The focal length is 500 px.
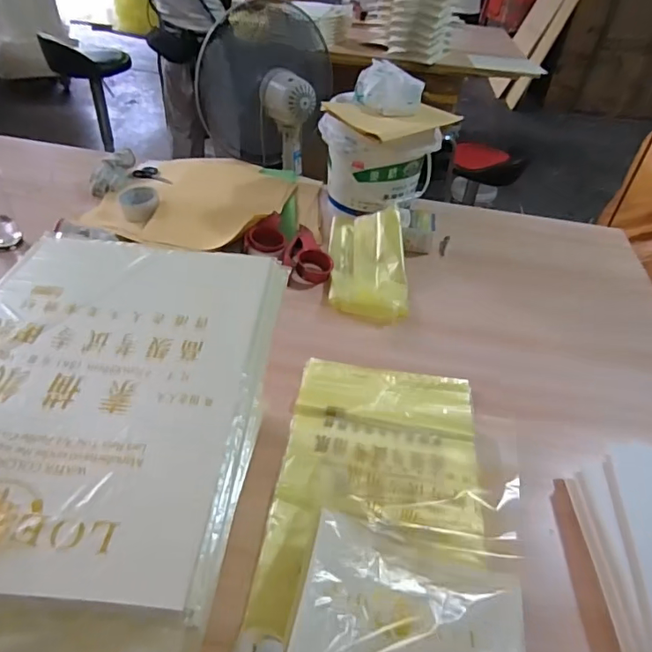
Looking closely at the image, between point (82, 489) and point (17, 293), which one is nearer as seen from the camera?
point (82, 489)

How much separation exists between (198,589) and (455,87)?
258.9cm

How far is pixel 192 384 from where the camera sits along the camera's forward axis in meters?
0.43

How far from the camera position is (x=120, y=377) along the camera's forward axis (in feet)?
1.40

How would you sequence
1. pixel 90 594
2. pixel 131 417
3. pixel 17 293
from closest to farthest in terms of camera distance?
pixel 90 594
pixel 131 417
pixel 17 293

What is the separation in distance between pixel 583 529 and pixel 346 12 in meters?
2.61

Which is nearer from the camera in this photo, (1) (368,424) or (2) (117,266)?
(2) (117,266)

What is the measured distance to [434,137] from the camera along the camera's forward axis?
3.725 ft

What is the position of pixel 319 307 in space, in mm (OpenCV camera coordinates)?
(-14, -39, 1032)

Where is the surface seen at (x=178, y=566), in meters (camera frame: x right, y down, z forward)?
(-0.094, 0.153, 0.317)

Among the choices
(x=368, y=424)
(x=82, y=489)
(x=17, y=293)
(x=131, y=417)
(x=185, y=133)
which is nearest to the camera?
(x=82, y=489)

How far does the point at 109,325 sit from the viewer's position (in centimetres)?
47.1

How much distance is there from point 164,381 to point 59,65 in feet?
7.95

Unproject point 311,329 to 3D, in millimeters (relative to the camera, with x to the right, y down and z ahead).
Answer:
(-30, 8, 1023)

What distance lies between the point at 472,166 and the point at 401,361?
1.33 meters

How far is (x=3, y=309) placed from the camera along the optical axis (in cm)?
47.5

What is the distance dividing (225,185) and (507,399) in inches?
33.44

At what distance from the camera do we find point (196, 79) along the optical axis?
89.87 inches

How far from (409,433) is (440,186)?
1.06 meters

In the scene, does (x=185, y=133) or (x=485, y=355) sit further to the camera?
(x=185, y=133)

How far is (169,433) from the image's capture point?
39.0 cm

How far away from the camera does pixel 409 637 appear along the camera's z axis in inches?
20.29

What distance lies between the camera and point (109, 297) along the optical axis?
50.3cm
